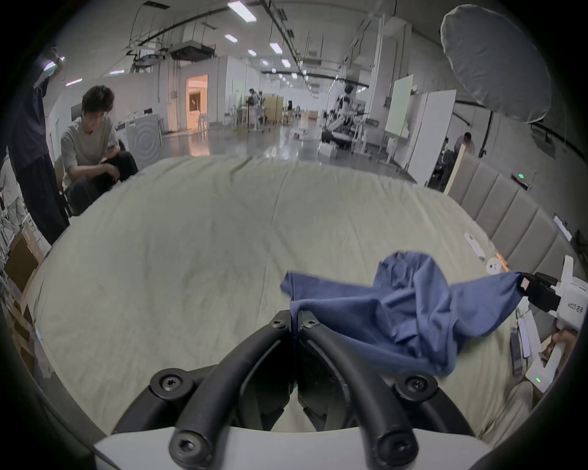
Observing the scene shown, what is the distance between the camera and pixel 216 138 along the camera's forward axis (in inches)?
150.63

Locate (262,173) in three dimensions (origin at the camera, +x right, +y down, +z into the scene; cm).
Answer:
(-12.9, -26.0, 68.3)

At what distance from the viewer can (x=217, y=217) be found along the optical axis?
0.429 meters

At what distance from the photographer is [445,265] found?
37.8cm

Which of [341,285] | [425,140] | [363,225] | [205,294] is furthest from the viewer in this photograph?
[425,140]

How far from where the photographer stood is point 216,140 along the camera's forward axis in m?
3.606

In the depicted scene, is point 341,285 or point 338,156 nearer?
point 341,285

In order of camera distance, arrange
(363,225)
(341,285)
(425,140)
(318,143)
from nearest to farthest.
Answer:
(341,285)
(363,225)
(425,140)
(318,143)

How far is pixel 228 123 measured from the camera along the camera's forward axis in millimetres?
5093

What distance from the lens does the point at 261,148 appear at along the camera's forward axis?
308.9 centimetres

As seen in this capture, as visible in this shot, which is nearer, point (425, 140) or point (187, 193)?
point (187, 193)

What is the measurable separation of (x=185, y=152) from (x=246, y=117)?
3101 millimetres

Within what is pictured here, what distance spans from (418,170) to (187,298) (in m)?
3.446

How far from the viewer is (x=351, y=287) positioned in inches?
12.02

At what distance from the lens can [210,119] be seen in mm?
5068

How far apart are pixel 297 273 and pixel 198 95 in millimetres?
7619

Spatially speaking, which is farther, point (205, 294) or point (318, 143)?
point (318, 143)

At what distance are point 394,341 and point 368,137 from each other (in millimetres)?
5482

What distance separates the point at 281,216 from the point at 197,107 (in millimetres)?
7309

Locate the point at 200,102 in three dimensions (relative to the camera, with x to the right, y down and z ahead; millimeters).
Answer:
(-3481, -4989, 4608)

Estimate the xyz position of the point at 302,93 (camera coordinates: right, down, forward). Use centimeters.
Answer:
(27.5, -500.8, 481.2)

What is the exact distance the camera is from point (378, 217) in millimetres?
513

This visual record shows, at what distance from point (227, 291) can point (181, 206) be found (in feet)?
1.109
